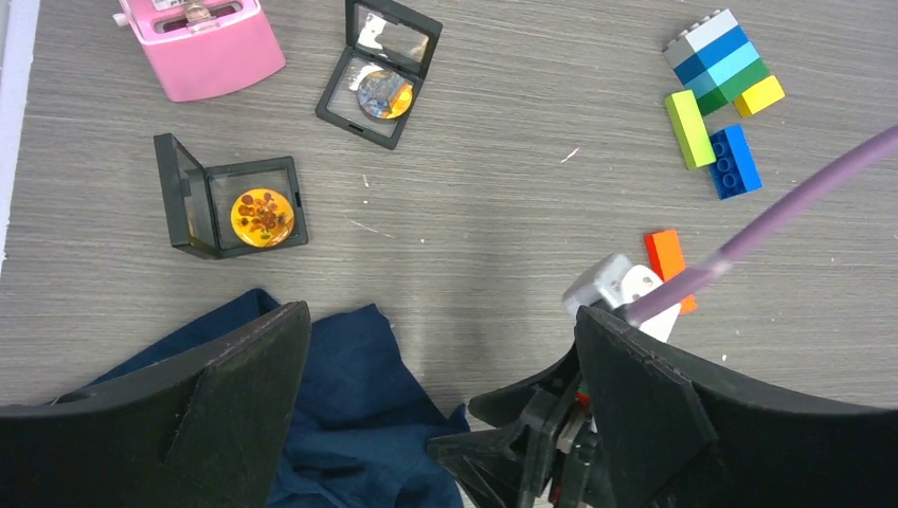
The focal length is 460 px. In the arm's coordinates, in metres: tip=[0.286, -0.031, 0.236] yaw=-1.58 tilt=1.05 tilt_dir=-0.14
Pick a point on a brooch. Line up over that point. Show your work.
Brooch: at (263, 217)
Going straight down, the gripper lands at: (384, 323)
Gap right in the picture ≈ -0.092 m
Gap up in the picture ≈ 0.078 m
Picture right, in the arm's axes = (cos(yaw), sin(yaw)) = (cos(-1.58), sin(-1.58)) = (-0.009, -1.000)
Picture up, in the arm's axes = (-sin(yaw), cos(yaw)) = (1.000, -0.009)
Move = gap right * picture right + gap up * picture up = -0.092 * (-0.009, -1.000) + 0.078 * (1.000, -0.009) = (0.079, 0.091) m
Goal = tip + move = (0.286, -0.031) + (0.079, 0.091) = (0.365, 0.060) m
Distance to move = sqrt(0.079^2 + 0.091^2) = 0.121 m
Lined up already (within 0.02 m)? 0.121 >= 0.02, so no
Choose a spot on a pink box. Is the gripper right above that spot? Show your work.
Pink box: at (201, 42)
Going straight down, the gripper lands at: (384, 323)
Gap right in the picture ≈ -0.130 m
Gap up in the picture ≈ 0.185 m
Picture right, in the arm's axes = (cos(yaw), sin(yaw)) = (cos(-1.58), sin(-1.58)) = (-0.009, -1.000)
Picture up, in the arm's axes = (-sin(yaw), cos(yaw)) = (1.000, -0.009)
Move = gap right * picture right + gap up * picture up = -0.130 * (-0.009, -1.000) + 0.185 * (1.000, -0.009) = (0.186, 0.128) m
Goal = tip + move = (0.286, -0.031) + (0.186, 0.128) = (0.472, 0.097) m
Distance to move = sqrt(0.186^2 + 0.128^2) = 0.226 m
Lined up (within 0.02 m)? 0.226 >= 0.02, so no
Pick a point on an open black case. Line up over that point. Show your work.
Open black case: at (201, 206)
Going straight down, the gripper lands at: (384, 323)
Gap right in the picture ≈ -0.133 m
Gap up in the picture ≈ 0.083 m
Picture right, in the arm's axes = (cos(yaw), sin(yaw)) = (cos(-1.58), sin(-1.58)) = (-0.009, -1.000)
Picture up, in the arm's axes = (-sin(yaw), cos(yaw)) = (1.000, -0.009)
Move = gap right * picture right + gap up * picture up = -0.133 * (-0.009, -1.000) + 0.083 * (1.000, -0.009) = (0.084, 0.132) m
Goal = tip + move = (0.286, -0.031) + (0.084, 0.132) = (0.370, 0.101) m
Distance to move = sqrt(0.084^2 + 0.132^2) = 0.156 m
Lined up already (within 0.02 m)? 0.156 >= 0.02, so no
